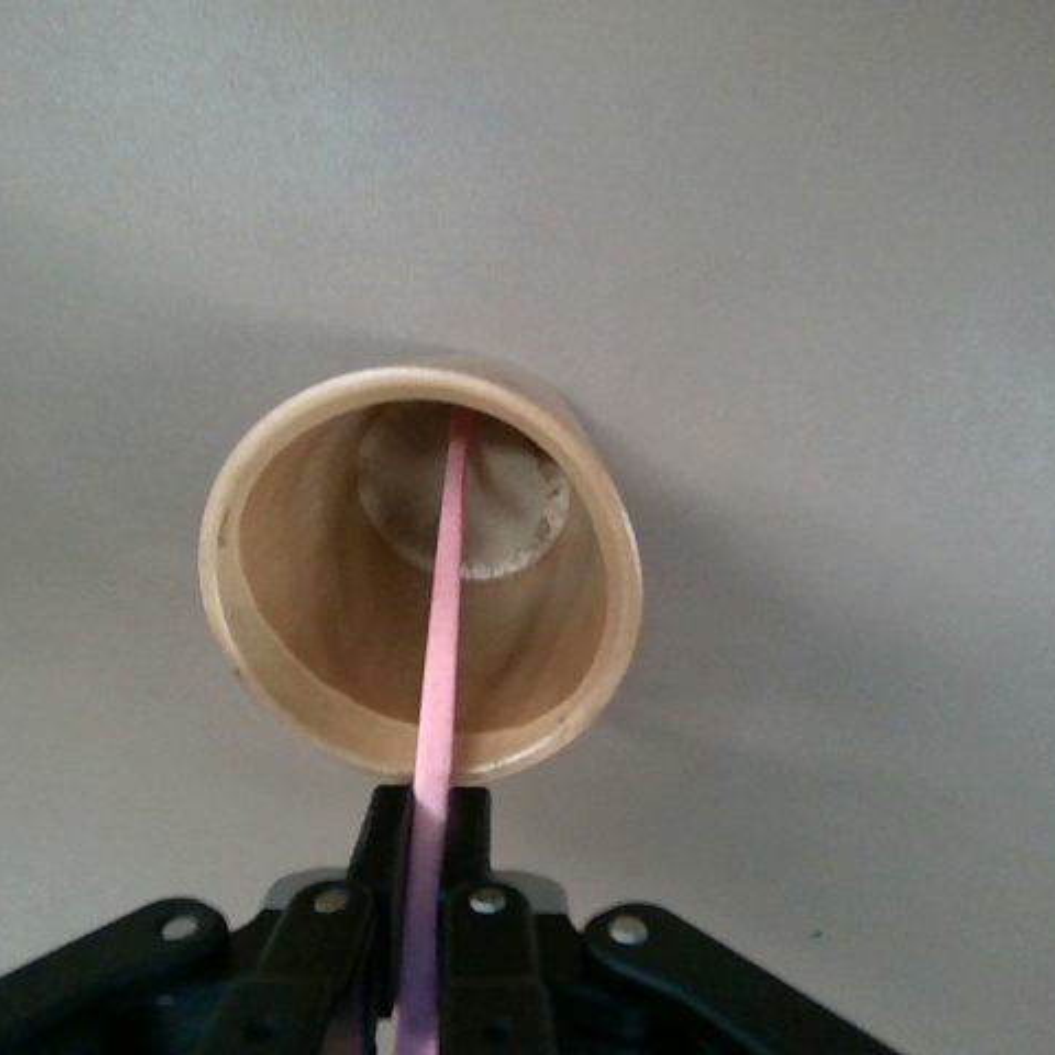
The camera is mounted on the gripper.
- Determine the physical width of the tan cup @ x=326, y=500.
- 7.6 cm.
